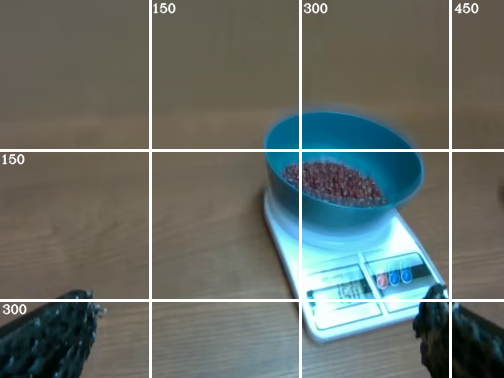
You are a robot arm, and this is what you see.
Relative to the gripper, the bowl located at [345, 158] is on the right.
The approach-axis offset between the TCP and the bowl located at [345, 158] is 346 millimetres.
